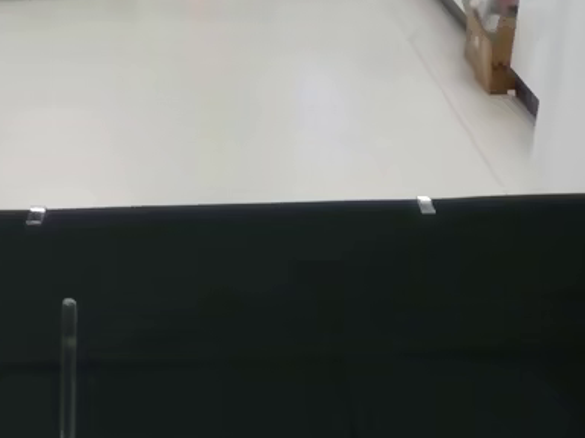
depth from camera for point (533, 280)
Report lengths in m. 1.061 m.
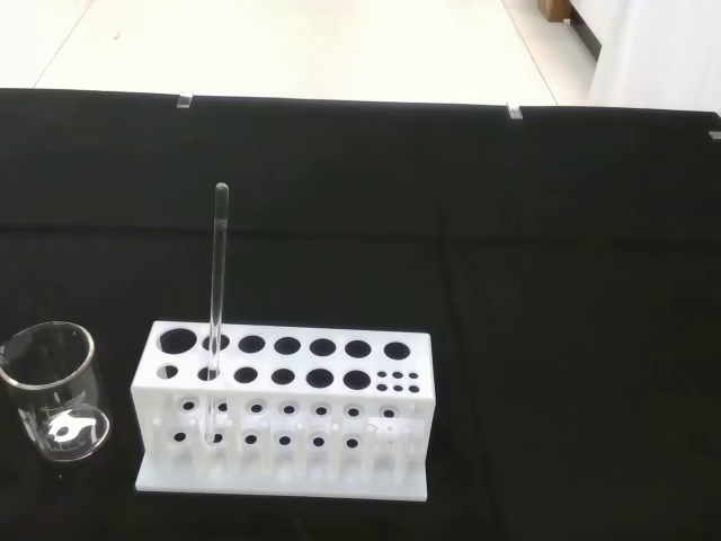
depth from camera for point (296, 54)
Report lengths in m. 2.927 m.
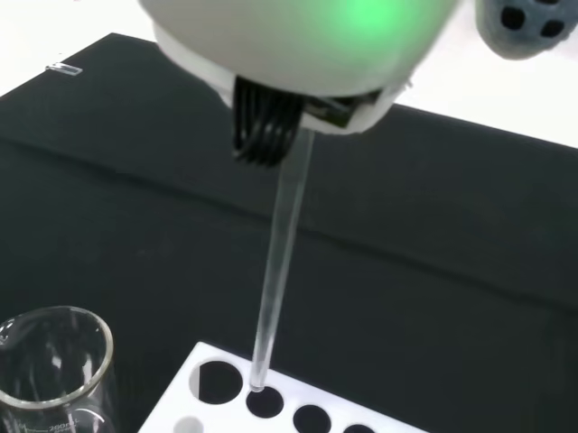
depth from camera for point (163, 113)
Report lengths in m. 0.713 m.
